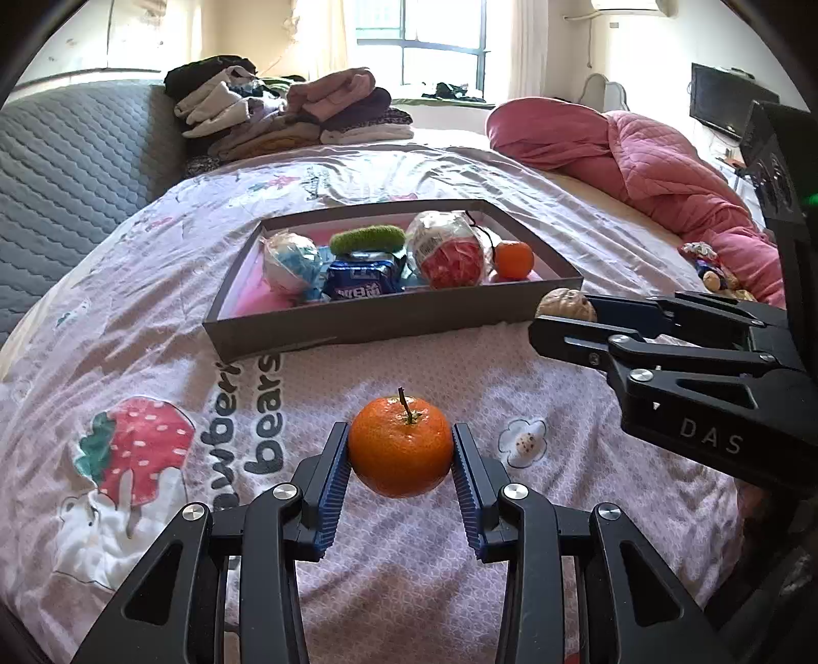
Q1. For a two-finger grasp, how wide is the orange tangerine? Tell me briefly.
A1. My estimate is 37 millimetres.

Q2. What's the camera's distance to the walnut? Tell me briefly.
A2. Depth: 132 millimetres.

Q3. From where this photo was taken, how far away is the orange tangerine? Tell me briefly.
A3. Its depth is about 97 millimetres.

Q4. The walnut seen at (565, 305) to the orange tangerine seen at (400, 446), how far? Tell me briefly.
A4. About 99 millimetres, straight-line.

